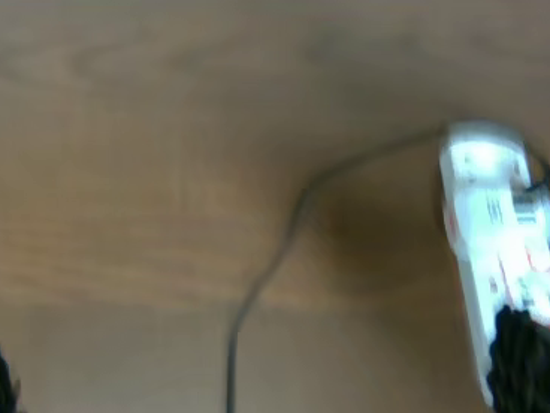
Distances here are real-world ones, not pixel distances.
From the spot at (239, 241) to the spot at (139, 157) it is 5 inches.
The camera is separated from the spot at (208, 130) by 18 inches.
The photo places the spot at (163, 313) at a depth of 15 inches.
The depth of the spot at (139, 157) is 17 inches.
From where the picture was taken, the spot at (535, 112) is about 18 inches away.
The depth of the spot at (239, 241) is 16 inches.
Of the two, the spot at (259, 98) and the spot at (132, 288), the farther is the spot at (259, 98).
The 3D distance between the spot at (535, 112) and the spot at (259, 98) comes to 10 inches.
